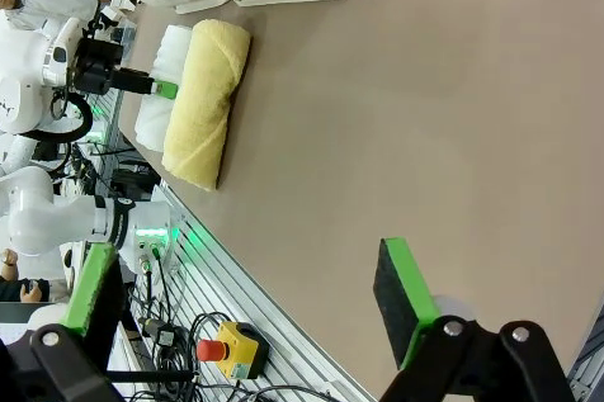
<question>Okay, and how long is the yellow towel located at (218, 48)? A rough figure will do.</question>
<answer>21 cm</answer>
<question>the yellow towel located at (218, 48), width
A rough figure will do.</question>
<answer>7 cm</answer>
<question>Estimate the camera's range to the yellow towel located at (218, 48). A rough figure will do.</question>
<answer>58 cm</answer>
